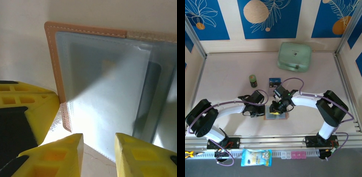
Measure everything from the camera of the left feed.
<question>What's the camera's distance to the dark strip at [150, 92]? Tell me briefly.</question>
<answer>Close to 7.4 centimetres.</answer>
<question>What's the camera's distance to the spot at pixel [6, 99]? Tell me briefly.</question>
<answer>Close to 10.6 centimetres.</answer>
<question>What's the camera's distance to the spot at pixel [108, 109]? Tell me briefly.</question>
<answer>Close to 9.8 centimetres.</answer>
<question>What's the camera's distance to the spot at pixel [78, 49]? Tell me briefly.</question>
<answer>Close to 9.3 centimetres.</answer>
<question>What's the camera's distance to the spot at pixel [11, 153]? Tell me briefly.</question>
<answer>Close to 10.3 centimetres.</answer>
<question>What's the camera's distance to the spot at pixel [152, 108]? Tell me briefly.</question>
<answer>Close to 7.8 centimetres.</answer>
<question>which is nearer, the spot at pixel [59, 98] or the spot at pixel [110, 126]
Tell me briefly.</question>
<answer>Looks like the spot at pixel [110, 126].</answer>
